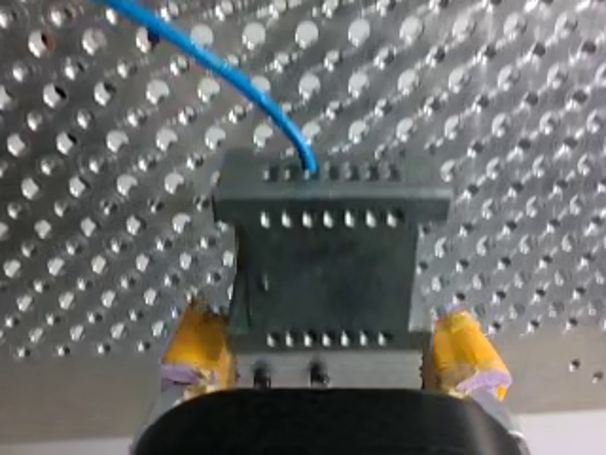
The spot at (x=196, y=268) lies at roughly 10.6 inches from the camera.
The spot at (x=517, y=145) lies at roughly 9.5 inches from the camera.
The spot at (x=156, y=203) lies at roughly 9.9 inches from the camera.
The spot at (x=409, y=143) lies at roughly 9.5 inches from the camera.
